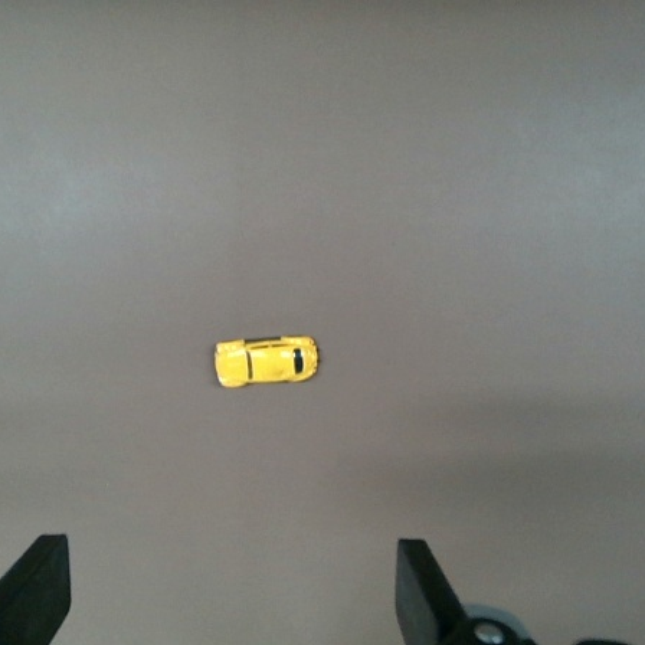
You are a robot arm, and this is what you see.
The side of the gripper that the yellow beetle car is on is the right.
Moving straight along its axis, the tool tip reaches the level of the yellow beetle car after 15.8 in.
